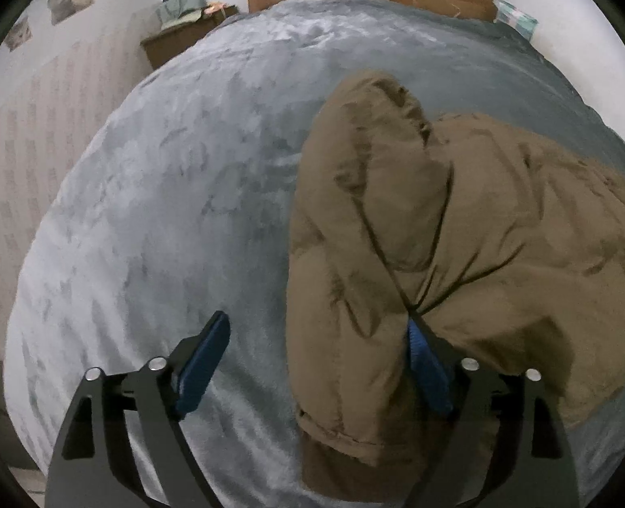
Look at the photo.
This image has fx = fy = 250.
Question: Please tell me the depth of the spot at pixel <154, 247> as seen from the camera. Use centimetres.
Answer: ~23cm

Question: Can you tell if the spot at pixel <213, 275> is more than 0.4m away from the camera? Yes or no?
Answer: no

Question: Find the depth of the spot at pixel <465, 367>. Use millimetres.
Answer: ~70mm

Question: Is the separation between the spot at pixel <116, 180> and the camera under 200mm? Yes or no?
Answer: no

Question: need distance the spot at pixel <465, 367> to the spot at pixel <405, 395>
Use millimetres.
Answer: ~42mm

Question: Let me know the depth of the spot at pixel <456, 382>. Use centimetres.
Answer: ~7cm

